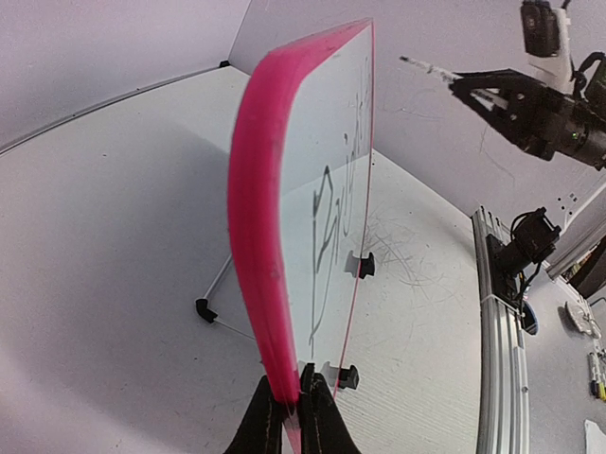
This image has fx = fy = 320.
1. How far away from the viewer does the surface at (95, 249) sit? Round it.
28cm
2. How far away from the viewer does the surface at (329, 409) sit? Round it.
7cm
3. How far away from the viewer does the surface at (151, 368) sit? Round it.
24cm
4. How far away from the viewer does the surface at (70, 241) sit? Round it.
27cm
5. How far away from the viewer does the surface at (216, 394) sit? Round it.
24cm
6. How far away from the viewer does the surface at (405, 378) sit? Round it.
33cm
